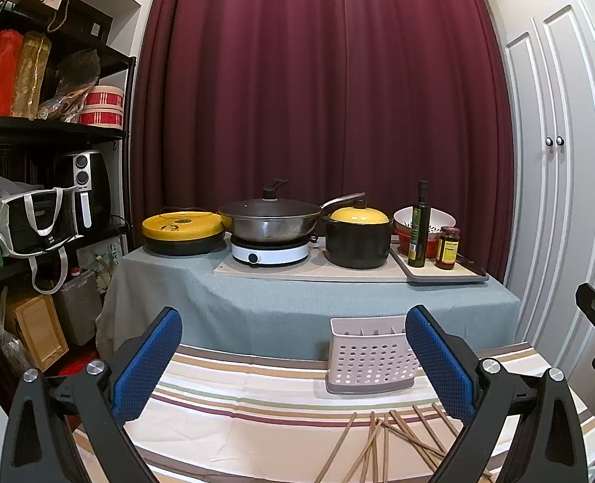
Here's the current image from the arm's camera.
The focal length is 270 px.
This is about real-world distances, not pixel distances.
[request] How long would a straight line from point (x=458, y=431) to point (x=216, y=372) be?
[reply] About 51.1 cm, straight-line.
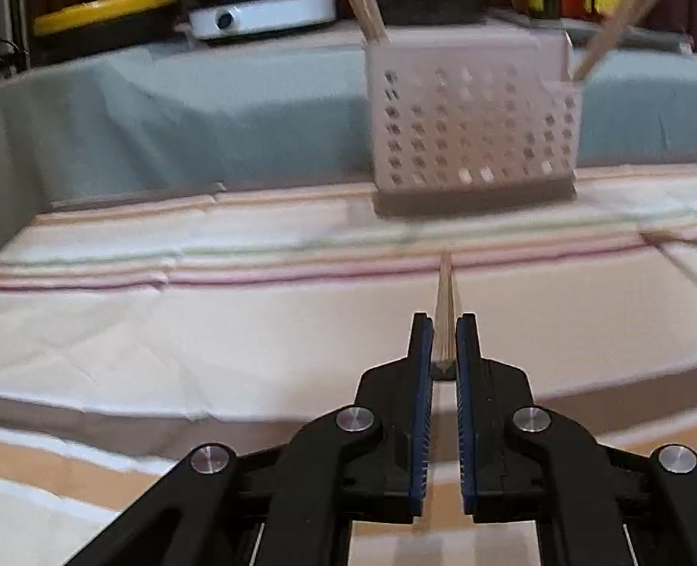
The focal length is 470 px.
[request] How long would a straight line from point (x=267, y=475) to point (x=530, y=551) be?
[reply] About 13.3 cm, straight-line.
